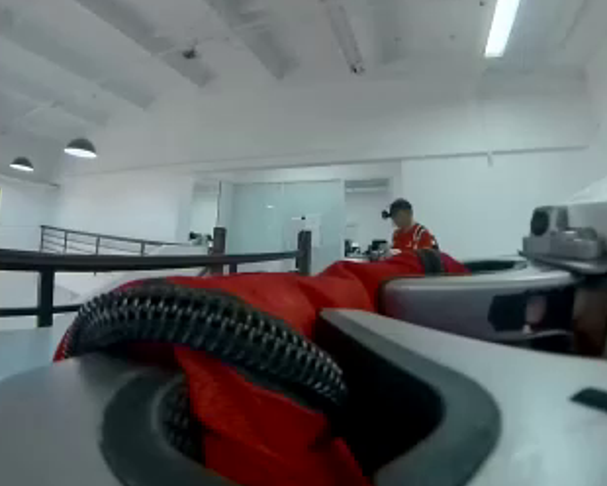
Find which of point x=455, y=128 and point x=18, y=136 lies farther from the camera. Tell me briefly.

Point x=18, y=136 is the more distant one.

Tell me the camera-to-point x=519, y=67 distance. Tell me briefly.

Its depth is about 293 cm.

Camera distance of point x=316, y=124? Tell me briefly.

About 383 cm from the camera.

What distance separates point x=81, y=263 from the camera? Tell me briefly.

About 114 cm from the camera.

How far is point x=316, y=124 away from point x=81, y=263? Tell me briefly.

Around 342 cm.

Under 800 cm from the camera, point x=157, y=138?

yes

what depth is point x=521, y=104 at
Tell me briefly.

295 cm.

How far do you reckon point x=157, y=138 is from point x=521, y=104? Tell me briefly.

~574 cm

